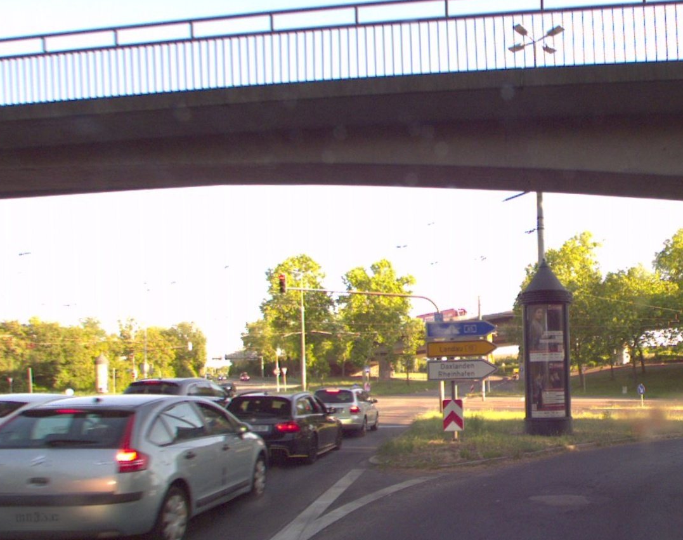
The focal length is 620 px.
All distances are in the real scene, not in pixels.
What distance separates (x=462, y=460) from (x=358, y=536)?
563 cm

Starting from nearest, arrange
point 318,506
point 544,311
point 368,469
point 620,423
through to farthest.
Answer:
point 318,506 < point 368,469 < point 544,311 < point 620,423

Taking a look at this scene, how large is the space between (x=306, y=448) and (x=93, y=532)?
635cm

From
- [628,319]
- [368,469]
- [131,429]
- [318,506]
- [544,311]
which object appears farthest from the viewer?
[628,319]

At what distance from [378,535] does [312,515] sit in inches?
53.3

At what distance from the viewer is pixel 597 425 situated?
20049 millimetres

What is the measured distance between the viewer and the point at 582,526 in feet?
20.3

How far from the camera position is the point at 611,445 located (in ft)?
50.4

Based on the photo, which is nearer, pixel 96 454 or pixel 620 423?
pixel 96 454

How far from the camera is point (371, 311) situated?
7750cm

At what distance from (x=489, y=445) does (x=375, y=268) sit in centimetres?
6739

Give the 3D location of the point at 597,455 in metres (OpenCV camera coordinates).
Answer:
(5.98, 4.23, 13.24)

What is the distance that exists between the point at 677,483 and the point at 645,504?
2250 millimetres

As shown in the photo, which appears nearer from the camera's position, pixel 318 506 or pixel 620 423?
pixel 318 506

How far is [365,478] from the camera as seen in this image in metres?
10.3

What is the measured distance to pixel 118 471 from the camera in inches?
228

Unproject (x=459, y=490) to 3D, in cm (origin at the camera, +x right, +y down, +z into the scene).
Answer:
(177, 329, 897)

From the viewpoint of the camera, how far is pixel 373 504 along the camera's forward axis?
8.03m

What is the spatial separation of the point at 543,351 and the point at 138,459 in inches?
556

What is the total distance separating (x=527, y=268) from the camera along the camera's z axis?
223 feet

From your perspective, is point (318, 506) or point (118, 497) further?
point (318, 506)

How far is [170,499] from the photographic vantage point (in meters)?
6.02

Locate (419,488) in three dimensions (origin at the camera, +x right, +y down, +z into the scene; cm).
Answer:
(117, 329, 914)
